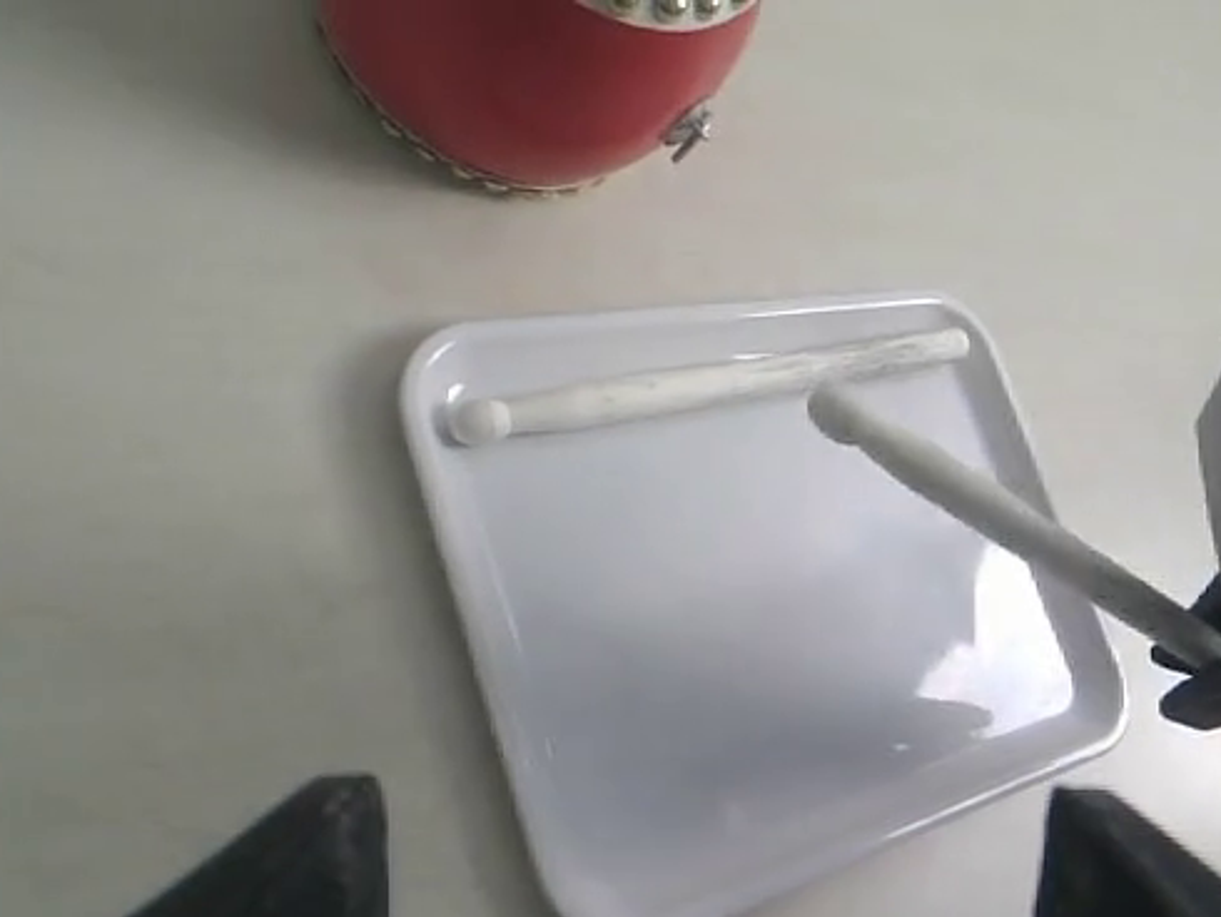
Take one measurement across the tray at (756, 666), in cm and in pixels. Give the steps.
Actual span ≈ 19.7 cm
Opposite edges: (649, 312), (861, 855)
Span in pixels = sqrt((861 - 649)^2 + (855 - 312)^2) = 583 px
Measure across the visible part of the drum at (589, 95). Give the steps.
Actual span ≈ 11.0 cm
Opposite edges: (362, 95), (713, 95)
Span in pixels = 713 - 362 = 351 px
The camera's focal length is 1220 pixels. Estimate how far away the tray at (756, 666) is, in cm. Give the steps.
Depth = focal length * actual span / span in pixels = 1220 * 19.7 / 583 = 41.2 cm
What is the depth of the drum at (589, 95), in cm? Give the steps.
Depth = focal length * actual span / span in pixels = 1220 * 11.0 / 351 = 38.2 cm
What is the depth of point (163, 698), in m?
0.311
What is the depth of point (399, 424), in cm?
36.9
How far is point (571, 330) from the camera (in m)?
0.404
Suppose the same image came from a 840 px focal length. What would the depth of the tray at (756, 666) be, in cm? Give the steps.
Depth = focal length * actual span / span in pixels = 840 * 19.7 / 583 = 28.4 cm
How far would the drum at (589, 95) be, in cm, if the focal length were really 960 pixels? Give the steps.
Depth = focal length * actual span / span in pixels = 960 * 11.0 / 351 = 30.1 cm
